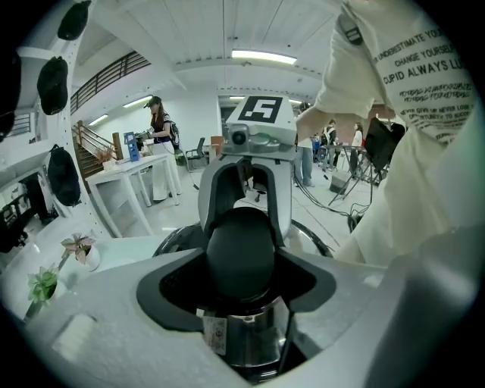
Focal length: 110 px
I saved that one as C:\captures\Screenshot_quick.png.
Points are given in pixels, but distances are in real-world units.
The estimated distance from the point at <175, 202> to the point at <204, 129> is 2975 mm.
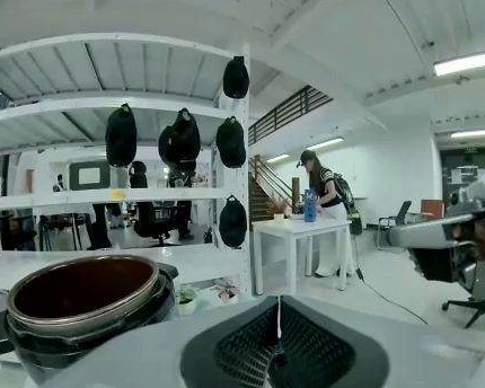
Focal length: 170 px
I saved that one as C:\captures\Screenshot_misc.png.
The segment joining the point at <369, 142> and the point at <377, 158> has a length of 490 mm.
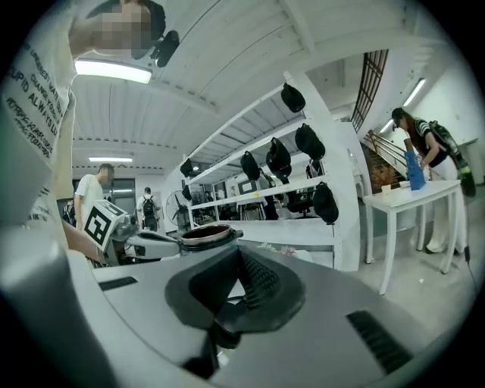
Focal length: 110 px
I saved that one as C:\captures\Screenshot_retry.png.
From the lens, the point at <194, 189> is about 5709 mm away.
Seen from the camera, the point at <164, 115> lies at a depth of 1838 mm.
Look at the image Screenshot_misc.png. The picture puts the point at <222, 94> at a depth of 1440 mm.
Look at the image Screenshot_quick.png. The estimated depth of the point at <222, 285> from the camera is 74 mm.
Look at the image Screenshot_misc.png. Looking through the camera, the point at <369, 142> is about 3478 mm away.
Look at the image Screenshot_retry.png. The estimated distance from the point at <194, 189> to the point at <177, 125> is 3847 mm.
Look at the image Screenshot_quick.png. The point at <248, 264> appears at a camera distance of 81 mm.
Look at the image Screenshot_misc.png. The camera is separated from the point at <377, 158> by 3276 mm.
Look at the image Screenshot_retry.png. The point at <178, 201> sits 2375 mm from the camera.
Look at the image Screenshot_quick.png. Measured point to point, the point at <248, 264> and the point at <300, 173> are 2379 mm apart.
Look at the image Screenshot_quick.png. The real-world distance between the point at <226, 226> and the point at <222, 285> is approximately 53 mm.
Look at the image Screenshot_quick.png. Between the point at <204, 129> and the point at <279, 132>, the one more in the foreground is the point at <279, 132>.
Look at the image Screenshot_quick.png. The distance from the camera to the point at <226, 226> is 110 mm.
